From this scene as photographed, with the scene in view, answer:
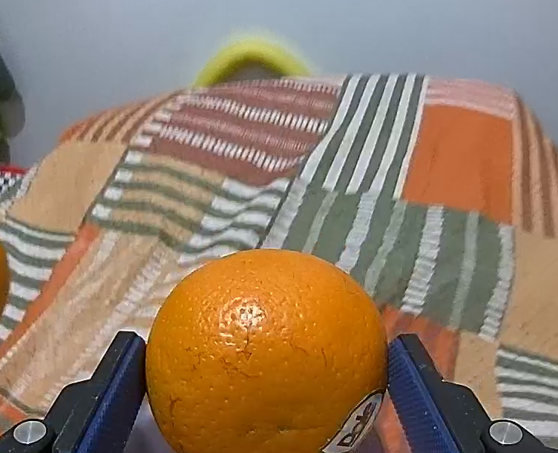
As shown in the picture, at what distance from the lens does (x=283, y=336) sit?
0.335 feet

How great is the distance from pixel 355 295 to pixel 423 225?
0.294 metres

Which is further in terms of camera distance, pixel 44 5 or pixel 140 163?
pixel 44 5

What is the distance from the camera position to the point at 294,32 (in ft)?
3.787

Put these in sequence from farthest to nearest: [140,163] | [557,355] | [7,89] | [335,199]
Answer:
[7,89], [140,163], [335,199], [557,355]

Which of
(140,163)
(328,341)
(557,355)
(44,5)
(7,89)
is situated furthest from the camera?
(7,89)

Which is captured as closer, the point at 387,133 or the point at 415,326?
the point at 415,326

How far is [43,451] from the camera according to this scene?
0.067 meters

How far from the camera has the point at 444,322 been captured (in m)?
0.339

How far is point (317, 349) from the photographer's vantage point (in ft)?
0.336

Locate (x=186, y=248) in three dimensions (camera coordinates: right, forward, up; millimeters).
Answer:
(-85, 415, -20)

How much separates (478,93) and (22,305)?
582 millimetres

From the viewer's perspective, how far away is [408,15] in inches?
42.08

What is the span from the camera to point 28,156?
5.128ft

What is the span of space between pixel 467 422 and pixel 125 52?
1.404 metres

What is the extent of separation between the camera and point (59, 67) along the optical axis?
1321mm

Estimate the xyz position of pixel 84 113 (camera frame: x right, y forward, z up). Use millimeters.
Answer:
(-650, 1413, 381)

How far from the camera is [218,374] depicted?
10.0 cm

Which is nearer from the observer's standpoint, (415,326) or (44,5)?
(415,326)

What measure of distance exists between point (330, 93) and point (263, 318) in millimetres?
492

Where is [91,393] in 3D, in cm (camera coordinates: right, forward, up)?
(-3.9, 8.5, -3.5)

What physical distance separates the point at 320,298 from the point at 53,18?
58.45 inches

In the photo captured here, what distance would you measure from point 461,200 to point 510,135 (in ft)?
0.466
